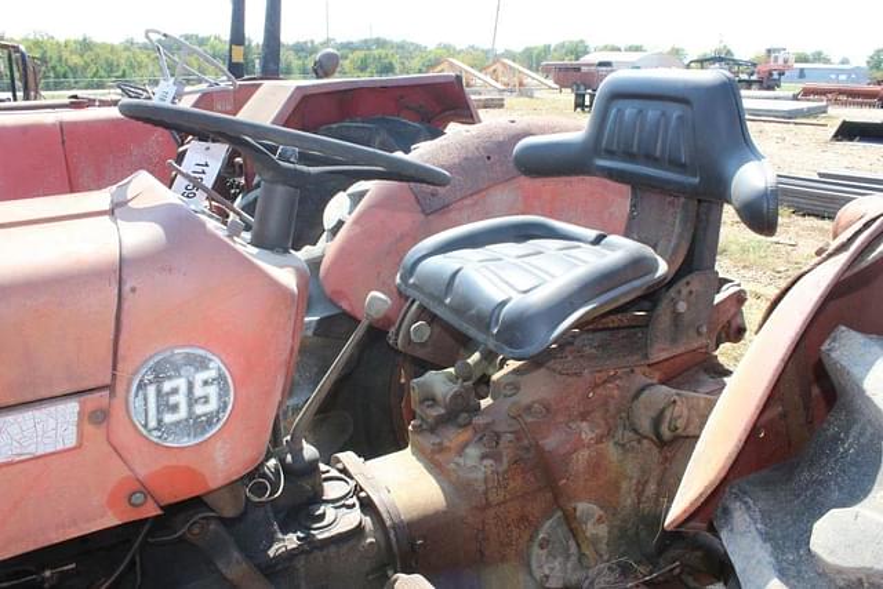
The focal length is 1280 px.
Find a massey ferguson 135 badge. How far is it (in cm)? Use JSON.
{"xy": [181, 396], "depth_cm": 170.2}
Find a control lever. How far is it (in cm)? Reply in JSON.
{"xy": [295, 443], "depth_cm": 203.4}
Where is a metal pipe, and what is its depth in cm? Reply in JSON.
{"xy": [275, 217], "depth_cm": 187.0}
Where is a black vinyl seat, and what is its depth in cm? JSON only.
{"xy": [584, 262], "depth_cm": 219.9}
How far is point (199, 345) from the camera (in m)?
1.711
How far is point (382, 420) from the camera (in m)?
2.736
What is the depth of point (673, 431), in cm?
227.1
